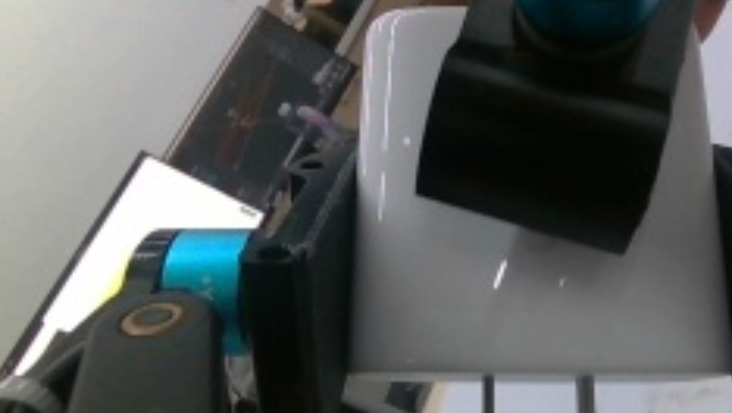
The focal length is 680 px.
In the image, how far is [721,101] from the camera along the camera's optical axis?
34.5cm

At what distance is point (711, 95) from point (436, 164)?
0.34 metres

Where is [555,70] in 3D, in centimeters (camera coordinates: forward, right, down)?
(7.8, 2.2, -1.6)

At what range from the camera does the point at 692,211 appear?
0.08 meters

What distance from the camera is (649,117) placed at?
7.3 centimetres

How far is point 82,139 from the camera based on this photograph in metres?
2.83

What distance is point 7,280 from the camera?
2761 mm

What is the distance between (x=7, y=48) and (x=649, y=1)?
123.66 inches

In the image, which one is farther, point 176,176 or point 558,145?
point 176,176

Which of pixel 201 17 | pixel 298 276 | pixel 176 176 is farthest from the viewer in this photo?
pixel 201 17

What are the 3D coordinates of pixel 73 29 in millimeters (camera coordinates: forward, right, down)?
(2856, -1142, -704)

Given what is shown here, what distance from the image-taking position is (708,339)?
0.07m

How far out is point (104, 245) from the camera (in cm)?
177.8

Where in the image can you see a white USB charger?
(533, 286)

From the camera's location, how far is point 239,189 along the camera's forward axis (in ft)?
6.27

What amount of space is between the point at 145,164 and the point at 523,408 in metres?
1.58

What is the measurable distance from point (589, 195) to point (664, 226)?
0.01 m

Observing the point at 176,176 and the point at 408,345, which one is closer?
the point at 408,345
